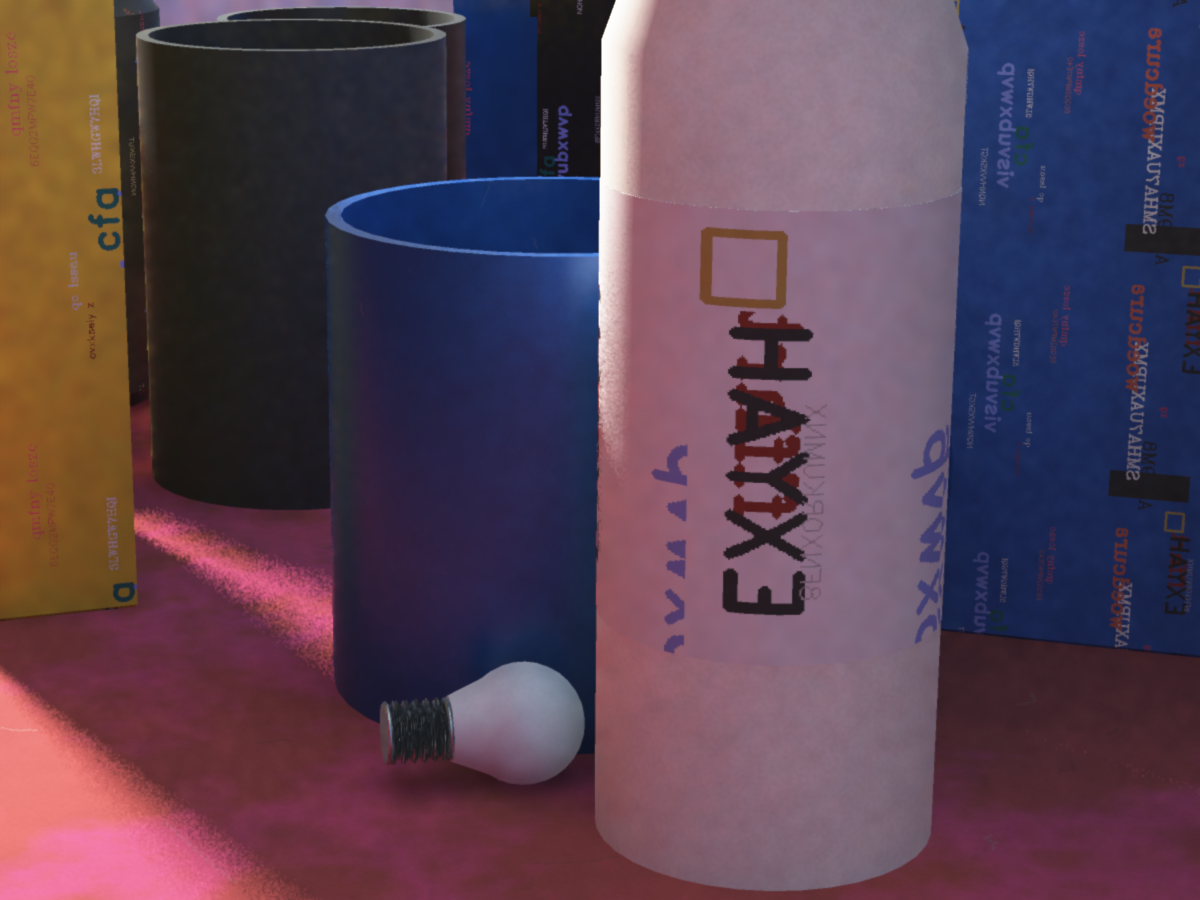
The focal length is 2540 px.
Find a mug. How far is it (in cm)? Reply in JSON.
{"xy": [261, 231], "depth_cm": 62.0}
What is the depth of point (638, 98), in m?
0.40
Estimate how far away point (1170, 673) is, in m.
0.53
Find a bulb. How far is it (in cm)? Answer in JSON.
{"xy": [492, 725], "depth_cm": 45.7}
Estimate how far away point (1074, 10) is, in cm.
51.2
